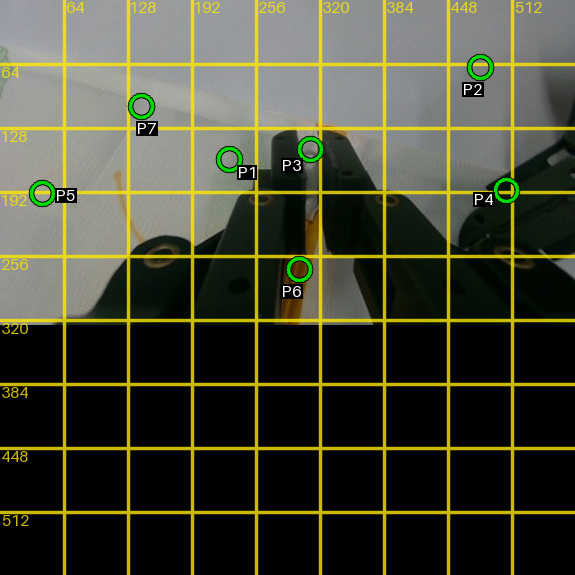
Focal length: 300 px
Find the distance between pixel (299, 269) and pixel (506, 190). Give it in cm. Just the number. 7.6
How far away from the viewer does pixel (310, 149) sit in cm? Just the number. 10.9
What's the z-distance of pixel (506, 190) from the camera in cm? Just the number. 9.9
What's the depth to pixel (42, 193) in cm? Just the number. 10.3
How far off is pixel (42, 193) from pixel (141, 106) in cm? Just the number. 4.6
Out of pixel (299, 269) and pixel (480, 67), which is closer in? pixel (299, 269)
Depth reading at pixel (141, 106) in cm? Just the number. 12.0
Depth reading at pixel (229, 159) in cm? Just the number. 11.3
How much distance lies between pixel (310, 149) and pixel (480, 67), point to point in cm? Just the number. 10.3
